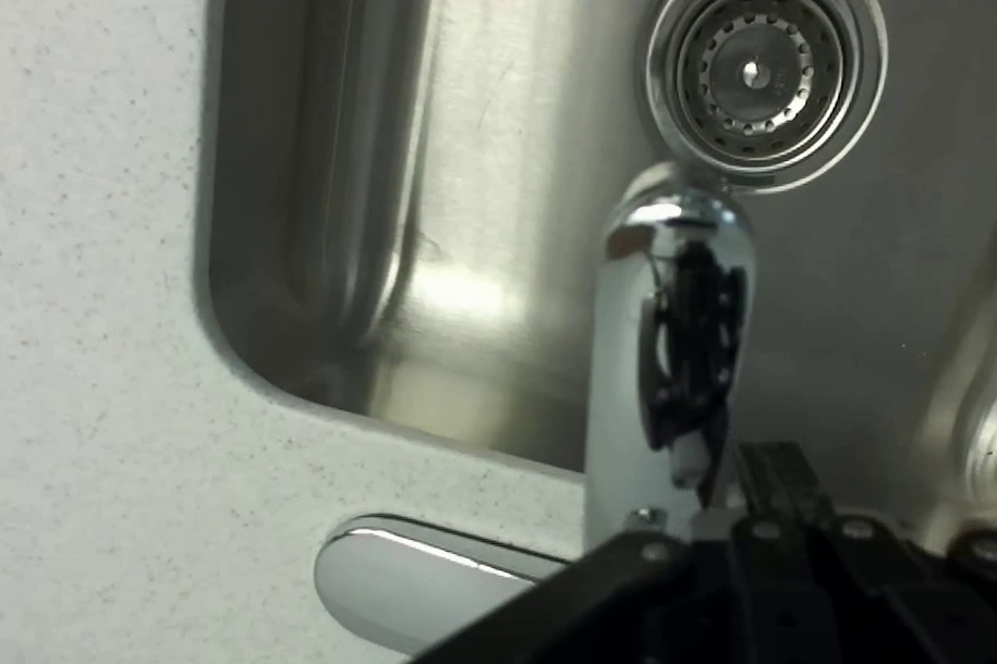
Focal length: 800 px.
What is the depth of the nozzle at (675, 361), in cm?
14.1
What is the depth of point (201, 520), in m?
0.329
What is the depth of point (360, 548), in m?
0.317
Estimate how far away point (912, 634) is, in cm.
9.5
